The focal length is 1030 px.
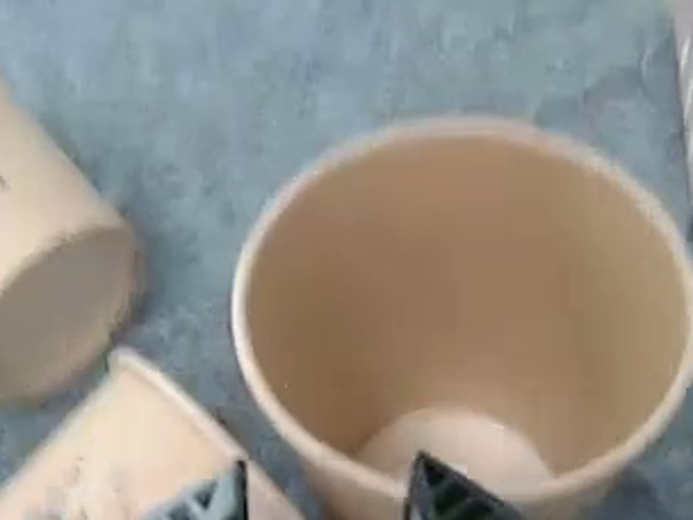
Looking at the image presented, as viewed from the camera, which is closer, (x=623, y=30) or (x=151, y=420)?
(x=151, y=420)

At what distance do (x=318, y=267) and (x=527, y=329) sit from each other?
51 mm

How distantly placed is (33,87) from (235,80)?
0.057 meters

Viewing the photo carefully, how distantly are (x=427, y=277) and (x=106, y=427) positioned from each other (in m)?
0.070

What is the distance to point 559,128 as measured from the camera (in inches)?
11.46

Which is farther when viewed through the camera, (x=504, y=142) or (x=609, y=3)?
(x=609, y=3)

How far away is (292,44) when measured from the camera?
0.303 metres

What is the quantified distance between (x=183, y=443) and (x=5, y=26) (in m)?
0.184

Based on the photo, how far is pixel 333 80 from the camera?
29.5cm

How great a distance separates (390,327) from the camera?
8.39 inches

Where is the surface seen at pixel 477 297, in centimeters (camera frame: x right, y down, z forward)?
(2.7, 0.8, 21.1)

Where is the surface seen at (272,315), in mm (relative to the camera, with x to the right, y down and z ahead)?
(-12, 9, 172)

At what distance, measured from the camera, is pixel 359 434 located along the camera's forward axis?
0.224 metres

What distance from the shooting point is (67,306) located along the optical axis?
0.730ft

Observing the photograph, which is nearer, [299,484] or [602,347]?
[602,347]

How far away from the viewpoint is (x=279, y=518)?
0.564 feet

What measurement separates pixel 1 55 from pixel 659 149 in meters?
0.188

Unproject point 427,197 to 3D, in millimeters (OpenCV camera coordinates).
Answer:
(15, -11, 191)

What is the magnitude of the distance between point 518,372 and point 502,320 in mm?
15

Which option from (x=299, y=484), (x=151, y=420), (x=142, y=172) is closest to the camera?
(x=151, y=420)

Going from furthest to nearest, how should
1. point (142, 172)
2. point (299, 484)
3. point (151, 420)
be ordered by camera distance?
point (142, 172)
point (299, 484)
point (151, 420)

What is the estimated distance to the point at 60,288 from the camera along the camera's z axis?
21.5 centimetres

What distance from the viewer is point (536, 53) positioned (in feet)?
0.999
